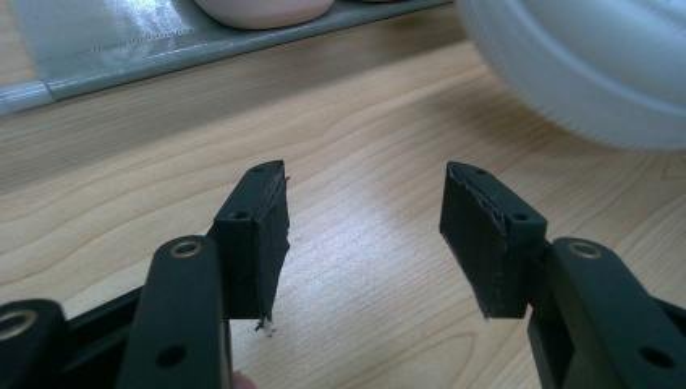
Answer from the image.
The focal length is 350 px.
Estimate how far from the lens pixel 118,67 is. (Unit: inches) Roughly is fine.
About 7 in.
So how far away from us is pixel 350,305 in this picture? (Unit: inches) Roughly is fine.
6 in or so.
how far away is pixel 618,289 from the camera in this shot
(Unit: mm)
The depth is 62 mm.
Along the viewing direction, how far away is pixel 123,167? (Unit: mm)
Roughly 161 mm from the viewpoint.
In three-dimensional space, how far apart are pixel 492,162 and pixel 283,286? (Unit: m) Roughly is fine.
Roughly 0.14 m.
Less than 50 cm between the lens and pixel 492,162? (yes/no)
yes
